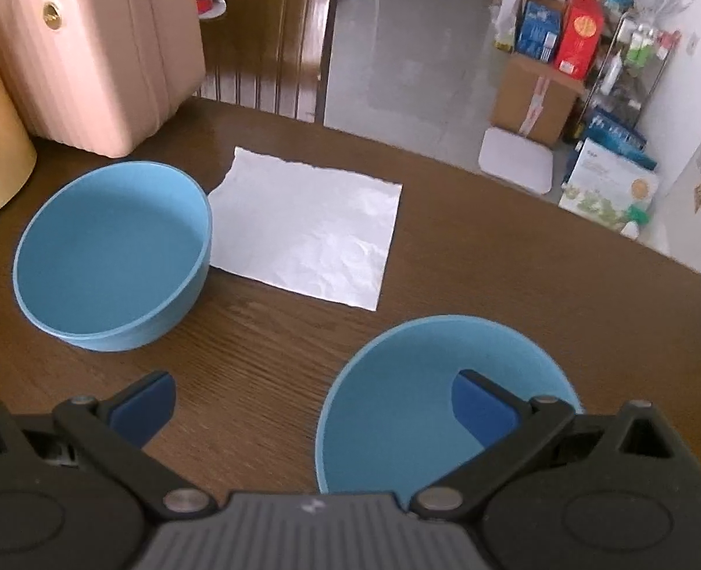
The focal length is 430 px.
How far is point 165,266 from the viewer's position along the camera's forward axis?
12.53 inches

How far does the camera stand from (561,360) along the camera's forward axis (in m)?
0.32

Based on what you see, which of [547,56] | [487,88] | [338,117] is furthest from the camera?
[487,88]

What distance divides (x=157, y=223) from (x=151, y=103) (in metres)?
0.14

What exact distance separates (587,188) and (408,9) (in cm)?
197.7

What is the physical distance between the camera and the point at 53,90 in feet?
1.04

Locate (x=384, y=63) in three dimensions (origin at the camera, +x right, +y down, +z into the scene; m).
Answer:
(0.194, -1.145, 2.044)

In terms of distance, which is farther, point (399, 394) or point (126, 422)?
point (399, 394)

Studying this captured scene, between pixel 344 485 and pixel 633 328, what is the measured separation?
29.9 cm

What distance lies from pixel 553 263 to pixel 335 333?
0.21 meters

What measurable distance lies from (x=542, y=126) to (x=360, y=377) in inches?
70.11

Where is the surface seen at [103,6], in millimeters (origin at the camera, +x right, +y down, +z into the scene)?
(-193, -221, 250)

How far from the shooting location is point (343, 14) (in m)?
2.36

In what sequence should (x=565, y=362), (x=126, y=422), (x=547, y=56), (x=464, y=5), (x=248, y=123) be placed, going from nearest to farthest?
1. (x=126, y=422)
2. (x=565, y=362)
3. (x=248, y=123)
4. (x=547, y=56)
5. (x=464, y=5)

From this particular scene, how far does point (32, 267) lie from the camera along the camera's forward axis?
0.26 m

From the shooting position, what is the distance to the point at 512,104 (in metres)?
1.64

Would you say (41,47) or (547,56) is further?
(547,56)

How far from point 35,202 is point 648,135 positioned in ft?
6.39

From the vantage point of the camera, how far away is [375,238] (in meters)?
0.37

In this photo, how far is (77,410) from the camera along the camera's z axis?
8.0 cm

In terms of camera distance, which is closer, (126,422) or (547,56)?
(126,422)

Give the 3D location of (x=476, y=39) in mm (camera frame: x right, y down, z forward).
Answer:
(826, -1530, 2339)

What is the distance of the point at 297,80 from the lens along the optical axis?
55.9cm
